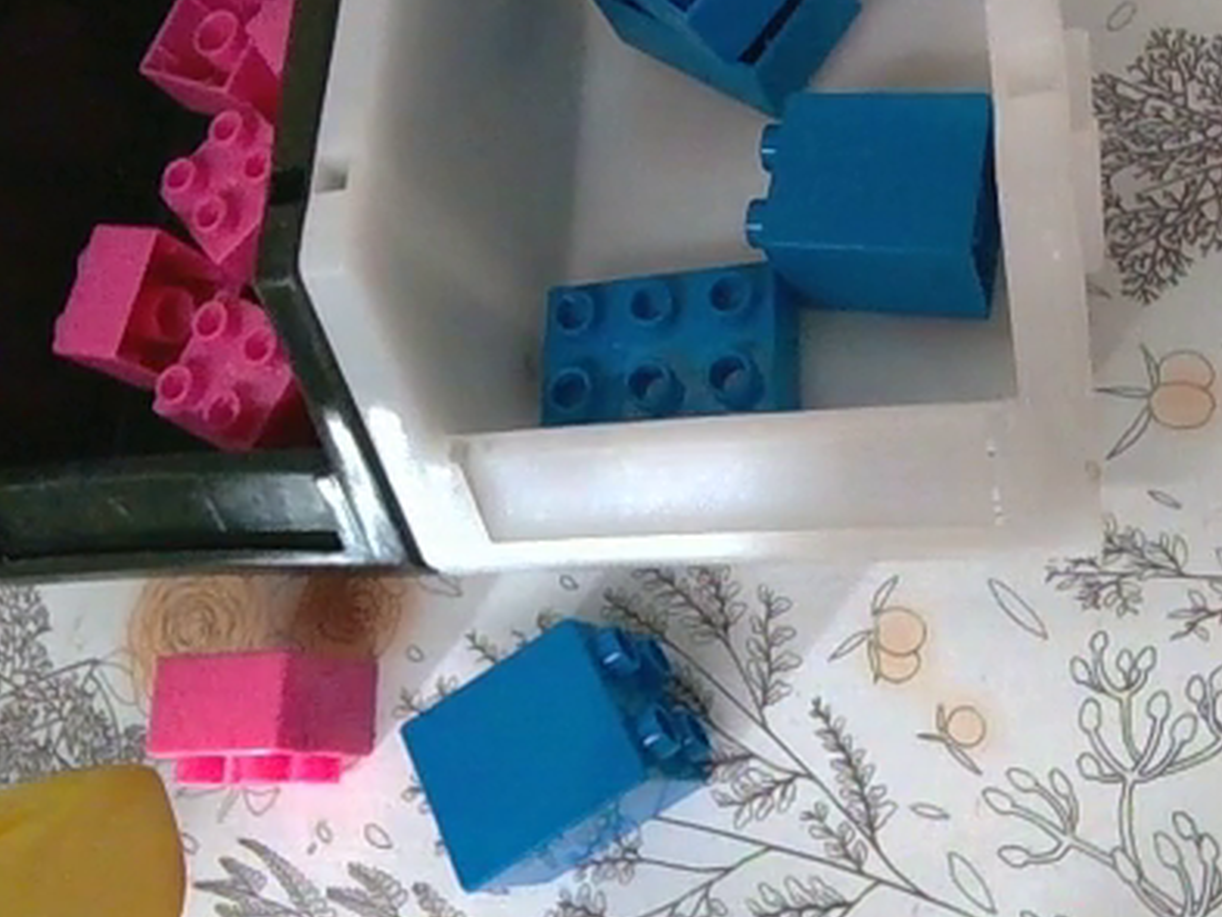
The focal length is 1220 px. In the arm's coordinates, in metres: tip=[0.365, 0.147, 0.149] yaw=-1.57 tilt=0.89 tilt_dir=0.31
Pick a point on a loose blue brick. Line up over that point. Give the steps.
Loose blue brick: at (548, 747)
Spot straight below the gripper: (976, 842)
Gap right in the image: about -0.066 m
Gap up in the image: about 0.016 m
Image right, in the arm's axes = (cos(yaw), sin(yaw)) = (cos(-1.57), sin(-1.57)) = (0.001, -1.000)
Image up, in the arm's axes = (-sin(yaw), cos(yaw)) = (1.000, 0.001)
Move = gap right * image right + gap up * image up = -0.066 * (0.001, -1.000) + 0.016 * (1.000, 0.001) = (0.016, 0.066) m
Goal = tip + move = (0.365, 0.147) + (0.016, 0.066) = (0.381, 0.213) m
Length of the move = sqrt(0.016^2 + 0.066^2) = 0.068 m
Lined up before moving (within 0.02 m)? 0.068 >= 0.02, so no
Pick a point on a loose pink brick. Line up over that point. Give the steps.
Loose pink brick: at (262, 713)
Spot straight below the gripper: (976, 842)
Gap right in the image: about -0.126 m
Gap up in the image: about 0.025 m
Image right, in the arm's axes = (cos(yaw), sin(yaw)) = (cos(-1.57), sin(-1.57)) = (0.001, -1.000)
Image up, in the arm's axes = (-sin(yaw), cos(yaw)) = (1.000, 0.001)
Move = gap right * image right + gap up * image up = -0.126 * (0.001, -1.000) + 0.025 * (1.000, 0.001) = (0.025, 0.126) m
Goal = tip + move = (0.365, 0.147) + (0.025, 0.126) = (0.390, 0.273) m
Length of the move = sqrt(0.025^2 + 0.126^2) = 0.128 m
Lined up before moving (within 0.02 m)? 0.128 >= 0.02, so no
